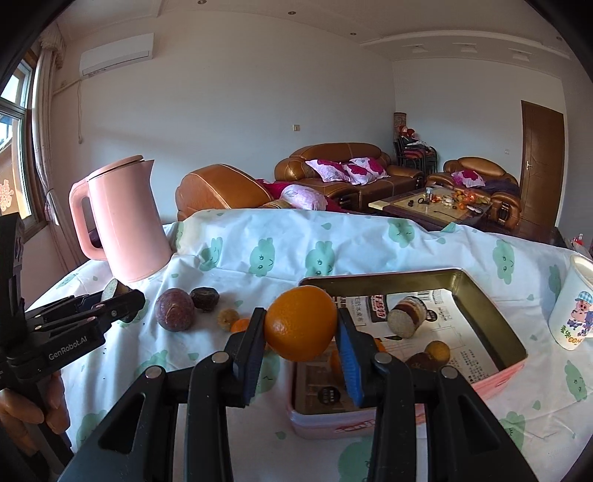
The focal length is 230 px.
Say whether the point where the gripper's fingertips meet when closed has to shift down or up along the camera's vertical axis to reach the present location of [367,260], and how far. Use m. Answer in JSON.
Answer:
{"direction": "up", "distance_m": 0.029}

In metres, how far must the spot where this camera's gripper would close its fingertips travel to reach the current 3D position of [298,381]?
0.086

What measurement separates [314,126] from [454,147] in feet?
8.541

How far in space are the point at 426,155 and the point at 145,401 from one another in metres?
4.238

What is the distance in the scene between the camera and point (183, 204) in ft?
5.472

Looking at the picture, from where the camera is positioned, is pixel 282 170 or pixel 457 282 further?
pixel 282 170

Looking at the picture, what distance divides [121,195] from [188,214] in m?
1.544

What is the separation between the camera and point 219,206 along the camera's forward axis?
1171 mm

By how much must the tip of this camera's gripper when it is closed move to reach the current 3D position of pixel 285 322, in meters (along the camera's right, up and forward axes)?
(-0.008, 0.005, -0.026)

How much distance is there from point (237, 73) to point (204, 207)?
1835 mm

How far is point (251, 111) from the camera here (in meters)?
2.197

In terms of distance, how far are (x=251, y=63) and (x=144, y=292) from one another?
284.4 centimetres

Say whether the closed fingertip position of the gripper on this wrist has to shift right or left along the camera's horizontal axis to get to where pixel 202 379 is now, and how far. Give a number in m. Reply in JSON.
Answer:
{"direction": "left", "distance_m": 0.033}

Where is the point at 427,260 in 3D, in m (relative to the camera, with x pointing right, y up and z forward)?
(0.169, -0.007, 0.266)

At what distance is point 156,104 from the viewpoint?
155.1 centimetres

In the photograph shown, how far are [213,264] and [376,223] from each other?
10.59 inches

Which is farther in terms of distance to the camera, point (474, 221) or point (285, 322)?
point (474, 221)

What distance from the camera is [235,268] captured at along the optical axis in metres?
0.352

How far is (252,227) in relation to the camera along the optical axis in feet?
1.216

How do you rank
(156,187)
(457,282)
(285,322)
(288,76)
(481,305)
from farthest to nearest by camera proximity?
(288,76), (156,187), (457,282), (481,305), (285,322)

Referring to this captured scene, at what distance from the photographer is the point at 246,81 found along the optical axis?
2.002 m

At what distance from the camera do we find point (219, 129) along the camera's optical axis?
2.077 metres

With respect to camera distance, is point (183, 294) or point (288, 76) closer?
point (183, 294)

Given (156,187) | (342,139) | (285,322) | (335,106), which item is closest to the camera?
(285,322)

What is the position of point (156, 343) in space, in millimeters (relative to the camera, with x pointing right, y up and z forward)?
(-167, -102, 214)

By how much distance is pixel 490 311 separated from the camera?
166mm

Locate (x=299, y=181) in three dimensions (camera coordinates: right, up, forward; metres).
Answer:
(0.001, 0.803, 2.373)
